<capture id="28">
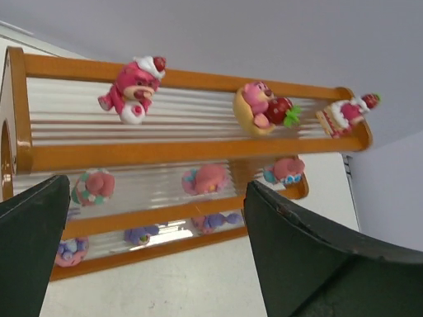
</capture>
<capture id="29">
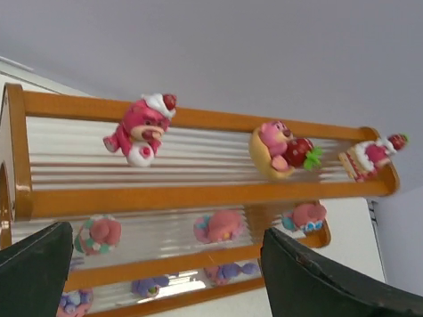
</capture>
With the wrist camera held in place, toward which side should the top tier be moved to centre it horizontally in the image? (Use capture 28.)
Right.

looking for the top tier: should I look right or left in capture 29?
Left.

